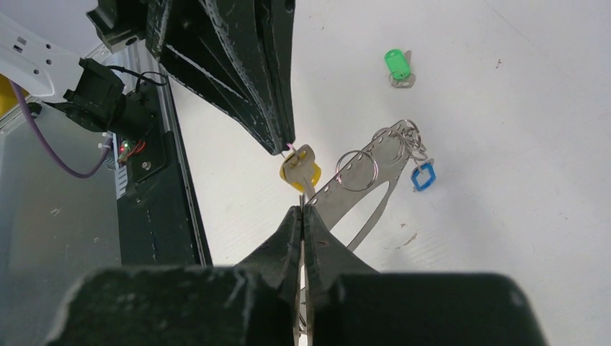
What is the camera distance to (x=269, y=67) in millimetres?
144

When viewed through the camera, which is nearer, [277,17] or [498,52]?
[277,17]

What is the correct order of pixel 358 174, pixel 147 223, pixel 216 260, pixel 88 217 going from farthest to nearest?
pixel 88 217, pixel 147 223, pixel 216 260, pixel 358 174

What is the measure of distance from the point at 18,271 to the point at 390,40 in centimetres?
74.0

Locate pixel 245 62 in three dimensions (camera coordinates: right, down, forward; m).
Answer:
(-0.026, -0.048, 0.132)

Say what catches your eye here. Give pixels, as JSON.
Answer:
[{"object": "metal keyring strip", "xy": [331, 189]}]

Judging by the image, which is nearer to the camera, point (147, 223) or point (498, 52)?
point (498, 52)

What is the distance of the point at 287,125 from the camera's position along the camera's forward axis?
0.171 metres

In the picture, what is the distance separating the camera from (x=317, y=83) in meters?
0.426

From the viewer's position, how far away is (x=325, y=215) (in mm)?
175

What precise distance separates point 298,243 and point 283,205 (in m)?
0.288

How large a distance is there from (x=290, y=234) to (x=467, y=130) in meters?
0.295

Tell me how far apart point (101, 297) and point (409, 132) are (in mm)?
194

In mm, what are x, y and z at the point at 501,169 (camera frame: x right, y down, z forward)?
(194, -7, 305)

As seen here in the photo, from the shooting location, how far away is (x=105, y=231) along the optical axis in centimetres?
50.1

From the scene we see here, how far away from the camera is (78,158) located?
0.597m

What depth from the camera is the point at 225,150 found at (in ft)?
1.483

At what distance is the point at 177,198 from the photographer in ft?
1.508
